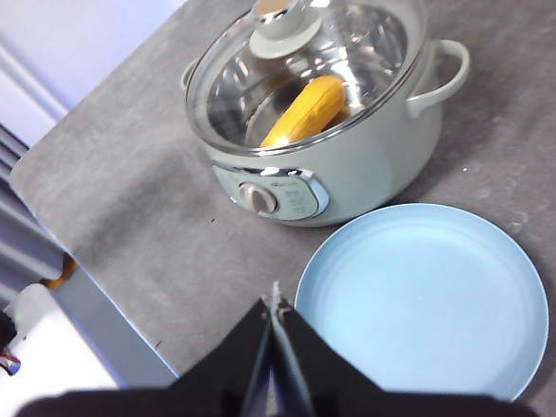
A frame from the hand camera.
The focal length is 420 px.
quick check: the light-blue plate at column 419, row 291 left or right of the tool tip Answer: Right.
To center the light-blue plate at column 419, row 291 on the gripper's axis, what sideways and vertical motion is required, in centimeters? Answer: Right: 13.1 cm and down: 12.0 cm.
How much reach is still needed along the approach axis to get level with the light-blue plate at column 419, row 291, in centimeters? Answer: 21.6 cm.
